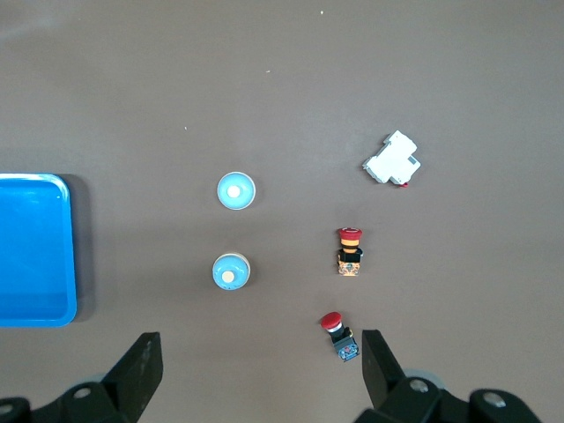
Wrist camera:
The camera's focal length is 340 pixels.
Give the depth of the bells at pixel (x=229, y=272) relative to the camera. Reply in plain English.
The range from the camera to the bells at pixel (x=229, y=272) is 21.9 inches.
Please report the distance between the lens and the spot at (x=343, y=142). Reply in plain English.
In camera coordinates, the spot at (x=343, y=142) has a depth of 22.5 inches.
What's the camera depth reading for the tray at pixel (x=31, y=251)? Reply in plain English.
The distance from the camera to the tray at pixel (x=31, y=251) is 23.5 inches.
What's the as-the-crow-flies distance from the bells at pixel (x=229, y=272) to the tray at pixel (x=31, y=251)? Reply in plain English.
The bells at pixel (x=229, y=272) and the tray at pixel (x=31, y=251) sit about 14.2 inches from each other.
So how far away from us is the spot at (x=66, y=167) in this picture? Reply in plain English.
The distance between the lens and the spot at (x=66, y=167) is 23.0 inches.
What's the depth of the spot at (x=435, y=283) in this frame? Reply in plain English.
The camera depth at the spot at (x=435, y=283) is 23.4 inches.
